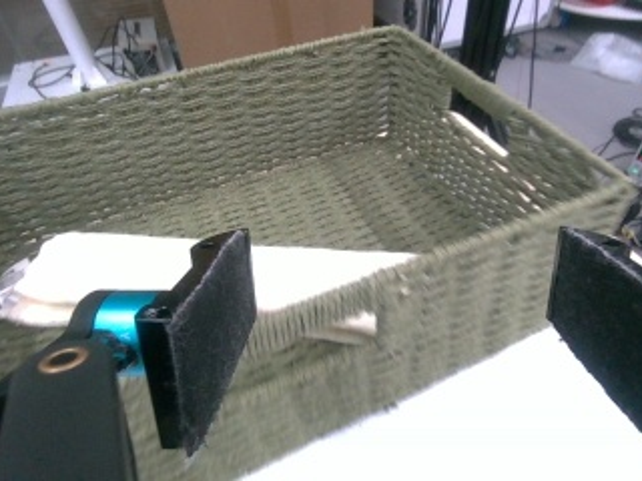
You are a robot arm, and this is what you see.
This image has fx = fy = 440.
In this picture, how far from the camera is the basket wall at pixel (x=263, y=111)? Around 392 mm
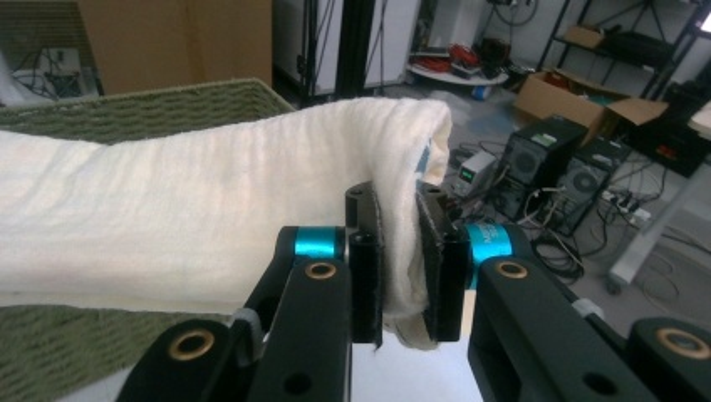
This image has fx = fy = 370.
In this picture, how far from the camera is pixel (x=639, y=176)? Around 2035 mm
